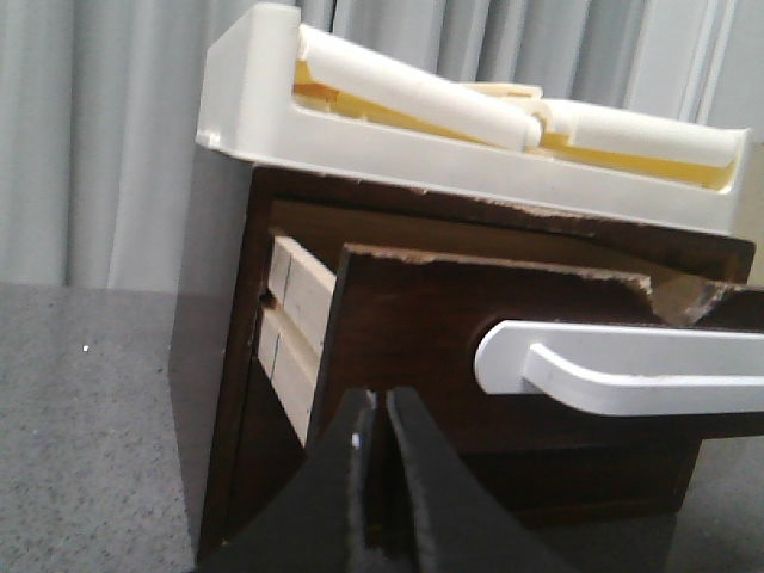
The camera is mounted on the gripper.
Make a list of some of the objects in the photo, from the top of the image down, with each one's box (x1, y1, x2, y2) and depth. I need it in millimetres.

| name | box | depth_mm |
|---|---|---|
| white curtain | [0, 0, 764, 291] | 707 |
| dark brown wooden drawer cabinet | [171, 150, 764, 555] | 234 |

